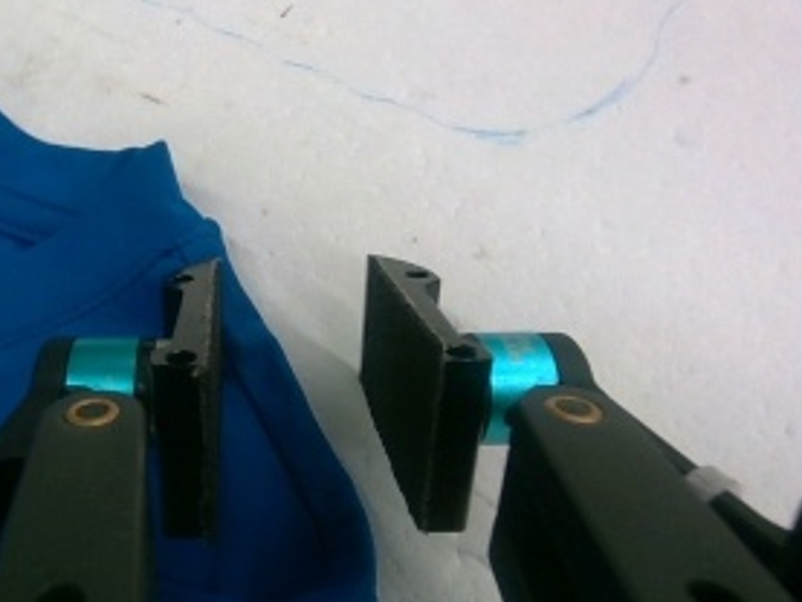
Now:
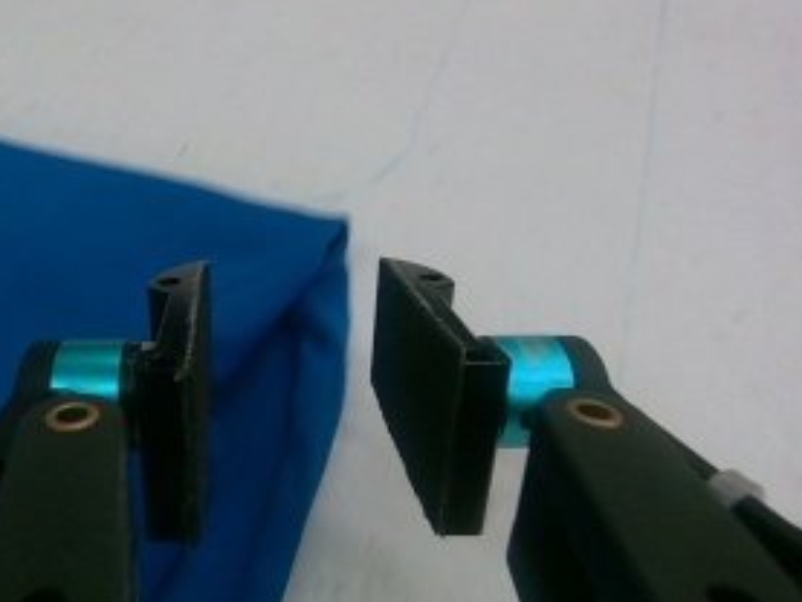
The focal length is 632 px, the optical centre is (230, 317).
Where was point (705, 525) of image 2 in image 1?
on the gripper
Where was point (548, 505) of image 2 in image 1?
on the gripper
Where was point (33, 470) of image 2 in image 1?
on the gripper
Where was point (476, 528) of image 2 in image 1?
on the gripper
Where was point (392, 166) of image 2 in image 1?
[609, 105]
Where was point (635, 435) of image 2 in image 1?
on the gripper
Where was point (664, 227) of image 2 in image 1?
out of view
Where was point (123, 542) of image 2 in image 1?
on the gripper
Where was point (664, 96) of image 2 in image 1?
out of view
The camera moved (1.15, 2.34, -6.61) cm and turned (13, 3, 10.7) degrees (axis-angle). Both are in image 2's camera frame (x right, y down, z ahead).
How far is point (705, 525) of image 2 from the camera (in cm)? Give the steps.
In image 1: it moves with the camera, so can't triangulate
Depth: about 5.5 cm
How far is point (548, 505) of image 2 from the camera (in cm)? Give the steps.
In image 1: it moves with the camera, so can't triangulate
Depth: about 6.8 cm
